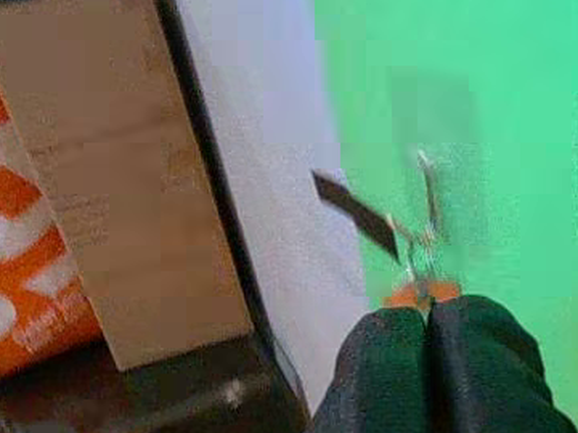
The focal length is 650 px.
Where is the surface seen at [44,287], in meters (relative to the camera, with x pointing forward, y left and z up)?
(0.814, 0.295, -0.089)

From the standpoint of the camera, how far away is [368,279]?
30.7cm

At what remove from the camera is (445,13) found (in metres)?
0.168

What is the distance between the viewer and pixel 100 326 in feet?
2.778

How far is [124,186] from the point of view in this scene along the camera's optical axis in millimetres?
727

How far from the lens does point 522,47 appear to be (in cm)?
13.9

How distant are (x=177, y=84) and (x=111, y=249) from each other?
0.199m

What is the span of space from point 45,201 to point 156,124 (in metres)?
0.185

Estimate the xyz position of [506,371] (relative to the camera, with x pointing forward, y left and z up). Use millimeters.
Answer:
(71, -25, -18)

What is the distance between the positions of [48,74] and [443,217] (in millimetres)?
574

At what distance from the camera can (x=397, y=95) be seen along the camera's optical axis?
8.33 inches

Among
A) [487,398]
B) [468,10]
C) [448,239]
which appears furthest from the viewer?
[448,239]

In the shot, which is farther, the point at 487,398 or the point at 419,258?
the point at 419,258

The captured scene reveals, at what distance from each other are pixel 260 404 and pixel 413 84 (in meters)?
0.563

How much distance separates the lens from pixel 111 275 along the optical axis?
75.9cm

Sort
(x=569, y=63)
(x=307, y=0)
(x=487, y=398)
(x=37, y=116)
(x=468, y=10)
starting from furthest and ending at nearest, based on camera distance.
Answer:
1. (x=37, y=116)
2. (x=307, y=0)
3. (x=468, y=10)
4. (x=569, y=63)
5. (x=487, y=398)

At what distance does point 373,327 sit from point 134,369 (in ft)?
2.485

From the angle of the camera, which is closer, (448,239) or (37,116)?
(448,239)

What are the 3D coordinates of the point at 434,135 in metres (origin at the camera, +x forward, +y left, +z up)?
(0.194, -0.044, 0.024)

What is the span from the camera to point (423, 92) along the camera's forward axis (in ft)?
0.633

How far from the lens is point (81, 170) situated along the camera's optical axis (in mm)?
716

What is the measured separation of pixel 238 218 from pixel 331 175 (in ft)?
1.435

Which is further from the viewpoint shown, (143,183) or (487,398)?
(143,183)
